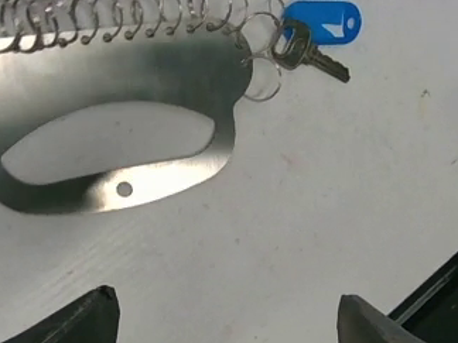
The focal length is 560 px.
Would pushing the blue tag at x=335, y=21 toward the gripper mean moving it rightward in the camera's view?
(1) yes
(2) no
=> (2)
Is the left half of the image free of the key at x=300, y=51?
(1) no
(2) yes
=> (2)
